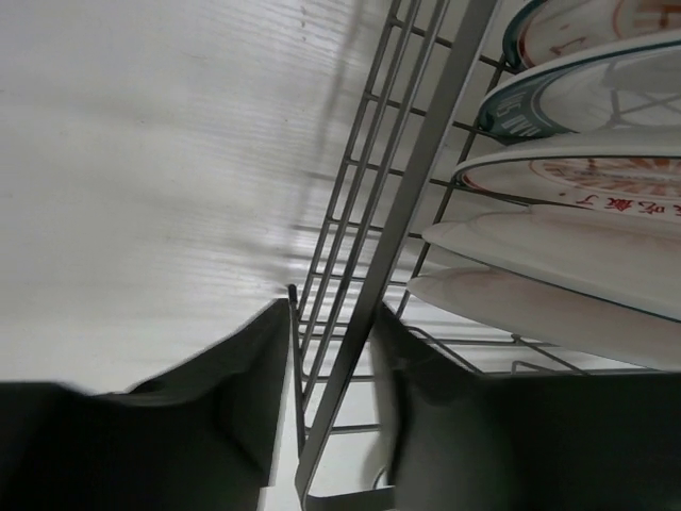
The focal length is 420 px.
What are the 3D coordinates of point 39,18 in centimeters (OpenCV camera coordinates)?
(-10.7, -8.5, 14.5)

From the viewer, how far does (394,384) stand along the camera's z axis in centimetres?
8.3

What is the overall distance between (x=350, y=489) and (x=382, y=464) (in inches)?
1.42

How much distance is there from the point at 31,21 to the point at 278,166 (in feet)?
0.339

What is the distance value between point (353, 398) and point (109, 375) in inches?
6.38

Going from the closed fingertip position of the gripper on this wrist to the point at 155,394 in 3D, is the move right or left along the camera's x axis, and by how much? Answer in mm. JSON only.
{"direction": "left", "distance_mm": 24}

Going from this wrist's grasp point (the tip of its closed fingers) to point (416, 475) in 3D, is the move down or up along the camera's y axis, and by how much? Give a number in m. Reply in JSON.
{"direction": "down", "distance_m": 0.018}

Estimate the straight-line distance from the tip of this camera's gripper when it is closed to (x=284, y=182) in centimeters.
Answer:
8.2

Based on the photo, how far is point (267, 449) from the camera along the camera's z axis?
0.370 ft

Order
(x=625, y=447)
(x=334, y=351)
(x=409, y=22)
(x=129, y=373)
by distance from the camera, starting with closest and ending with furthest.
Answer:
(x=625, y=447), (x=409, y=22), (x=129, y=373), (x=334, y=351)

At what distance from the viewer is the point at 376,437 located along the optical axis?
339 mm

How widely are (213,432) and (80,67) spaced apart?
0.508ft

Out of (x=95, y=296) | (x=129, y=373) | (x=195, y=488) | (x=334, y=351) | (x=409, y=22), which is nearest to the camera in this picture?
(x=195, y=488)

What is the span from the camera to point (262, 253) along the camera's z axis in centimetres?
22.1

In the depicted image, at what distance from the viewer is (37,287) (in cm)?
19.0

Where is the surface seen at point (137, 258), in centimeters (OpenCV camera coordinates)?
(-9.9, -0.2, 19.9)

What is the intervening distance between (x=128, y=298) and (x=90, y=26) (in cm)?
12.1

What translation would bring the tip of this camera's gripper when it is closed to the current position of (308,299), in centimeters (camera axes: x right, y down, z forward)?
(-1.5, 0.6, 9.5)

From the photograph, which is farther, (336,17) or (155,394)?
(336,17)

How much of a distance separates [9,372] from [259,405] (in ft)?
0.593

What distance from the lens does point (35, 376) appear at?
21.1 cm

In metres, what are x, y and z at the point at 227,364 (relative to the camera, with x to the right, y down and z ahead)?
(-0.024, 0.021, 0.086)

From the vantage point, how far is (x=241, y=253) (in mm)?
217

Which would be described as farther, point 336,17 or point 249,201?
point 249,201

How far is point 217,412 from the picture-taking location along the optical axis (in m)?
0.070

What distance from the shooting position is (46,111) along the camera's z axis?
0.521ft

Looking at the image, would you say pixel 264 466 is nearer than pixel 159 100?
Yes
